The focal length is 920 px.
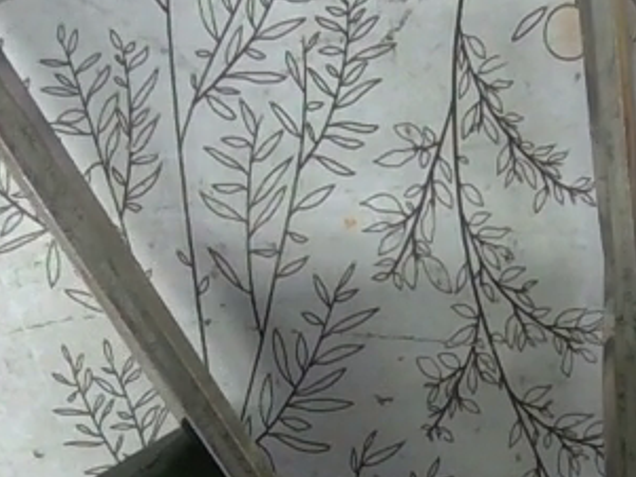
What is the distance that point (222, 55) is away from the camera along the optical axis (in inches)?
5.93

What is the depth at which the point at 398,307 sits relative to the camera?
0.150 m

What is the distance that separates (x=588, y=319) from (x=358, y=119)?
0.050 meters

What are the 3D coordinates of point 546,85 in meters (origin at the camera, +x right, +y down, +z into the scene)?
(0.037, -0.025, 0.148)

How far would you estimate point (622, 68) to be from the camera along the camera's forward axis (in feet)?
0.481

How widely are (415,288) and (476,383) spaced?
0.019 metres

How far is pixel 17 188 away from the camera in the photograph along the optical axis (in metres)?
0.153

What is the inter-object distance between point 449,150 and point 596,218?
27mm

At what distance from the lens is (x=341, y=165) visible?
15.0 cm

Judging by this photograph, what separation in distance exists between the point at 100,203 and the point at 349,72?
45 mm

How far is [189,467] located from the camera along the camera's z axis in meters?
0.134

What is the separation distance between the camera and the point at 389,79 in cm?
14.9

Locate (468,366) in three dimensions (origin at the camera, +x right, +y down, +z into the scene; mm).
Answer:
(25, 21, 150)

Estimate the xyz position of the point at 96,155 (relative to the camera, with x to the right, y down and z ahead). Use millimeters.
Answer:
(-34, -13, 152)

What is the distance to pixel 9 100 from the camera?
0.153m

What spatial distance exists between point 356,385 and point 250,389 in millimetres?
17

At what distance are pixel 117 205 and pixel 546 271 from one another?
0.230ft

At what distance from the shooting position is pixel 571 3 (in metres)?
0.147
